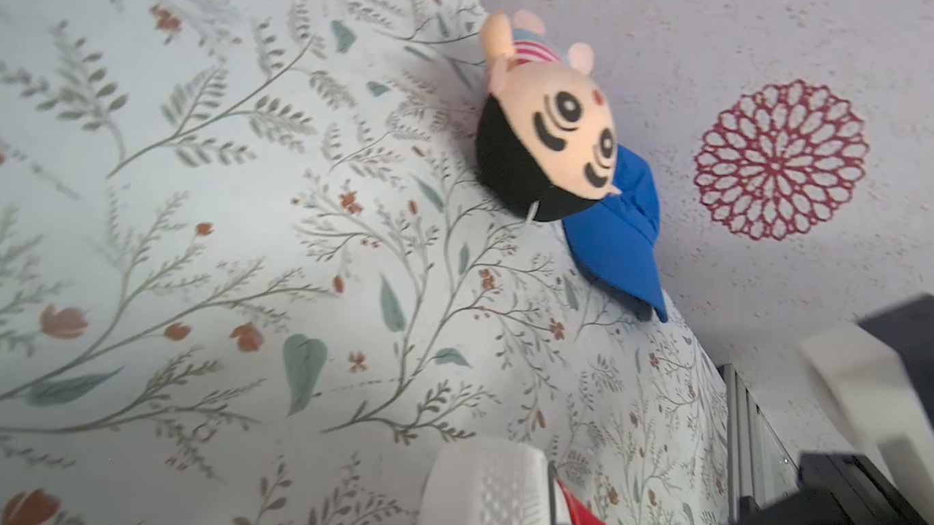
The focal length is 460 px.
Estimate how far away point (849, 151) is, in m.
0.506
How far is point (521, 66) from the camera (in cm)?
34.7
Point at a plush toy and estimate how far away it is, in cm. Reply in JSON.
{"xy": [546, 138], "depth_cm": 33.1}
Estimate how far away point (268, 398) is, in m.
0.177
